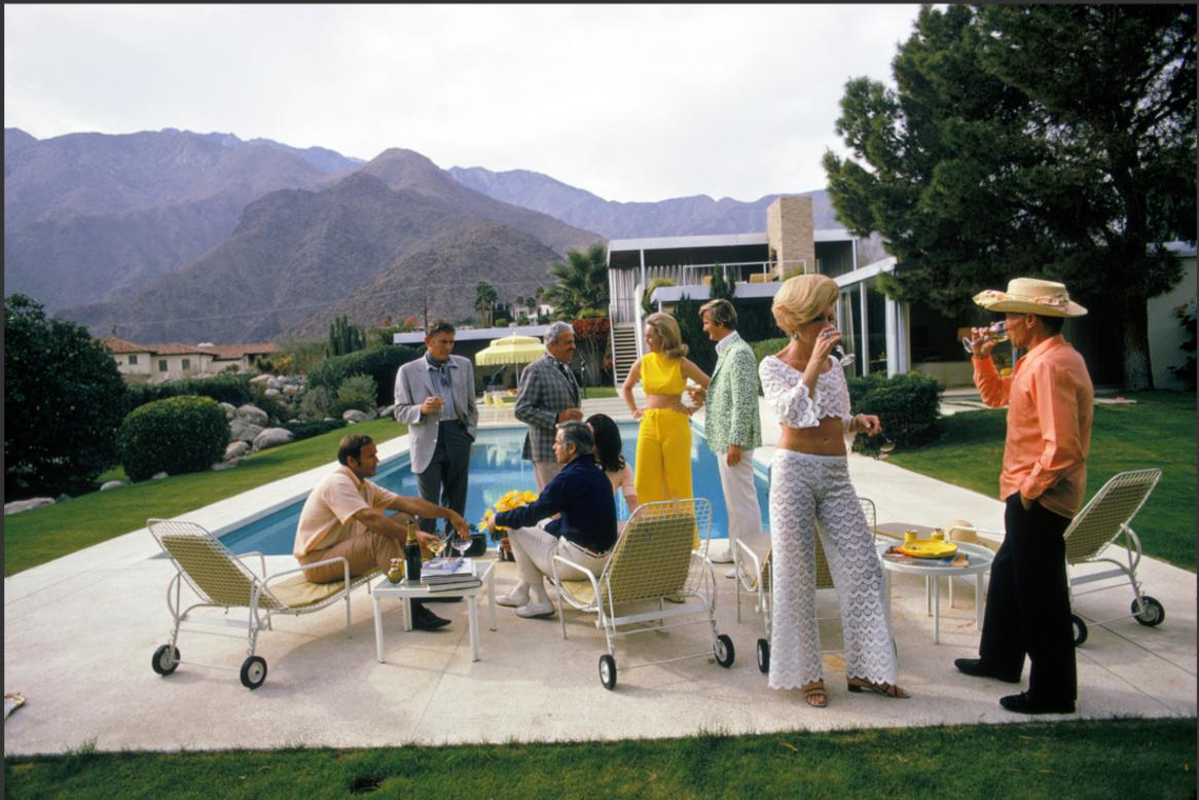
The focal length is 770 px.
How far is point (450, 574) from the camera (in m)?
4.141
